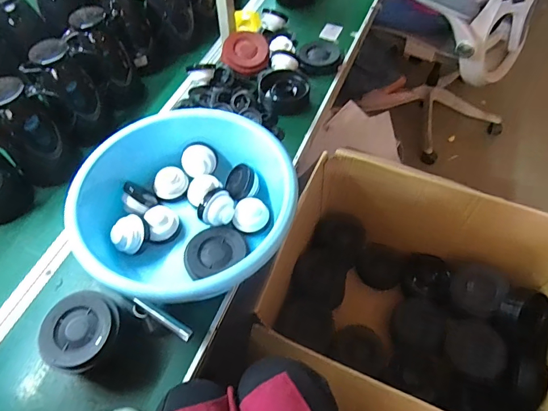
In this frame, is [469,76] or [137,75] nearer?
[137,75]

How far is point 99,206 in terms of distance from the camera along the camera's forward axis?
2.358ft

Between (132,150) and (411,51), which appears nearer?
(132,150)

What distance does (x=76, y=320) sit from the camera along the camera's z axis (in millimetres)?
602

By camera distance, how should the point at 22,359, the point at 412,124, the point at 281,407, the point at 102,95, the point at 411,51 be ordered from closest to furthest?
the point at 281,407 < the point at 22,359 < the point at 102,95 < the point at 411,51 < the point at 412,124

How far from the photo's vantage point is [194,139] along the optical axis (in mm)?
794

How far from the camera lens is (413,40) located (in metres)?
1.351

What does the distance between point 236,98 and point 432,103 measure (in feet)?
3.660

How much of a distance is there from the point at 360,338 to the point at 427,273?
0.282 meters

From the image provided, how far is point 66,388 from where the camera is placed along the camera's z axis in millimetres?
623

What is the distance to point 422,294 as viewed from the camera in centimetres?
108.5

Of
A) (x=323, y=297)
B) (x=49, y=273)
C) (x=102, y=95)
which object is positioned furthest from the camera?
(x=323, y=297)

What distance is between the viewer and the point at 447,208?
2.970ft

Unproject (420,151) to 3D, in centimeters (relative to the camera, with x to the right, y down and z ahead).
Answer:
(63.5, -23.6, 173.8)

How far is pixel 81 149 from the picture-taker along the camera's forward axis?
859 mm

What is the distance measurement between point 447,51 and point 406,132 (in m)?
0.492

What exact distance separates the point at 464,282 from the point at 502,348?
15.7 cm

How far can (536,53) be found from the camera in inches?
62.77

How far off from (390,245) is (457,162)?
2.739ft

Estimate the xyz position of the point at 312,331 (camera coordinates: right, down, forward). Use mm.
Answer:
(94, 315, 986)

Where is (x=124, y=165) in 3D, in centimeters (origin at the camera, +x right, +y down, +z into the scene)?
(-28.7, -7.7, 74.0)

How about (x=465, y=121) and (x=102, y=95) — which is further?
(x=465, y=121)

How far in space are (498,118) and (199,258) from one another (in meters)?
1.466
